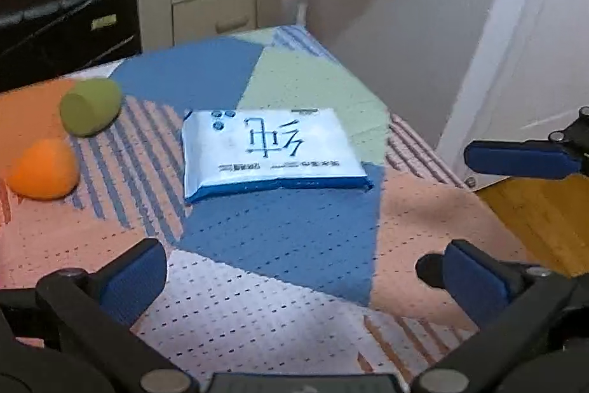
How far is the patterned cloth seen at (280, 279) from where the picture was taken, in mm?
274mm or so.
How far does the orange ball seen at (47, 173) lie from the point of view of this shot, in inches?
Roughly 10.7in from the viewpoint.
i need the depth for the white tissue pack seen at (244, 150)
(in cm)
The white tissue pack seen at (244, 150) sits about 31.5cm away.
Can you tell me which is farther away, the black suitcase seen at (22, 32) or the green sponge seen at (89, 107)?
Probably the black suitcase.
